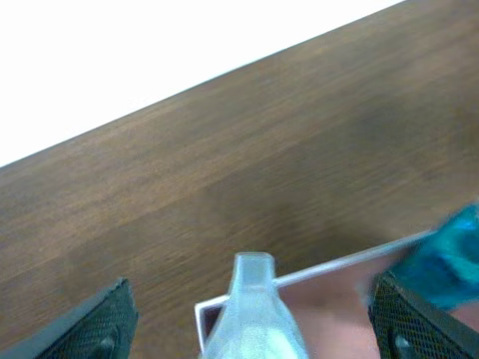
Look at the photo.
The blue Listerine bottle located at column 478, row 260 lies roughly 0.103 m from the fingertips.
